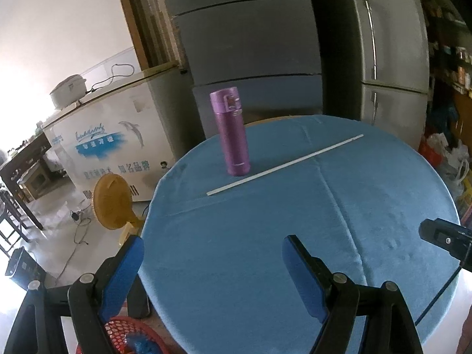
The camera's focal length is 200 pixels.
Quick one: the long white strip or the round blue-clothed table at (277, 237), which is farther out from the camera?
The more distant is the long white strip.
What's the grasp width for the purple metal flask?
Probably around 60 mm.
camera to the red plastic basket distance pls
Roughly 326 mm.
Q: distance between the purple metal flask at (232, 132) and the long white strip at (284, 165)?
I get 170 mm.
